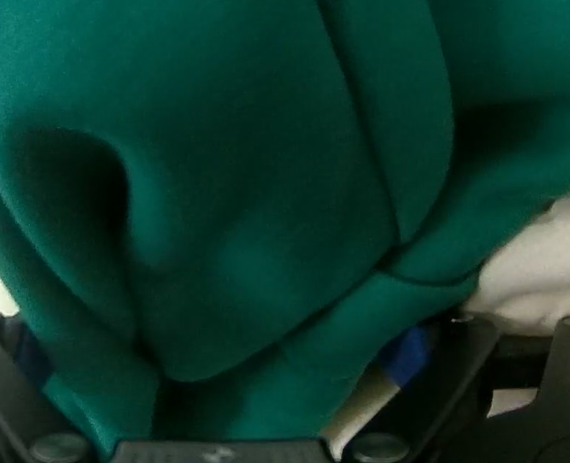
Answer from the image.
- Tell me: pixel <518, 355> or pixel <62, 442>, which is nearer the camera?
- Pixel <62, 442>
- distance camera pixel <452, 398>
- 7.3 cm
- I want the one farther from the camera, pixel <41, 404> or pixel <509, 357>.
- Pixel <509, 357>
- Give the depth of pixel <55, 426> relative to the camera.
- 6.2 cm
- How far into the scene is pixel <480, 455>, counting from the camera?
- 5.8 cm
